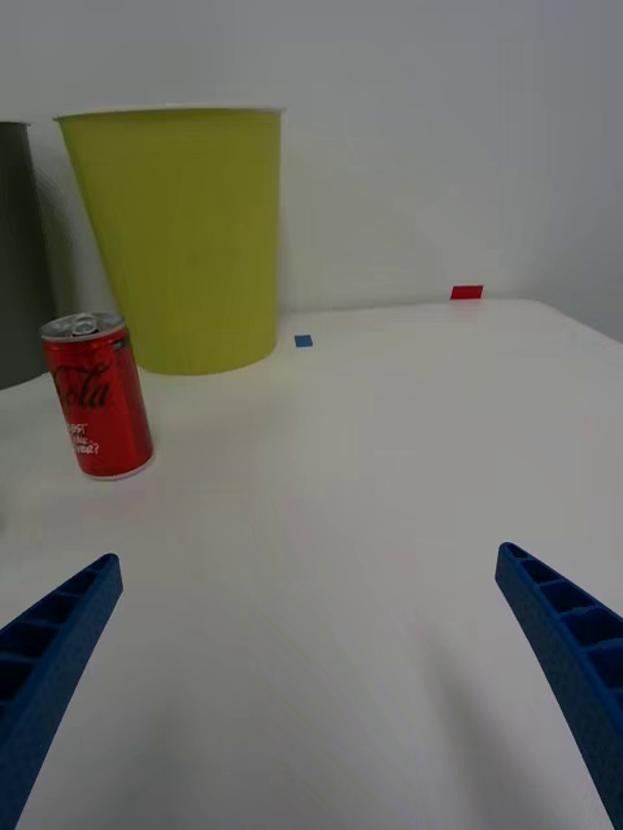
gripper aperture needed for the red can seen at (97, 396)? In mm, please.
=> about 50 mm
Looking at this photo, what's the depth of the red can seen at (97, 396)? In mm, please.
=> about 321 mm
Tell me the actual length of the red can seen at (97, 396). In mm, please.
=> about 114 mm
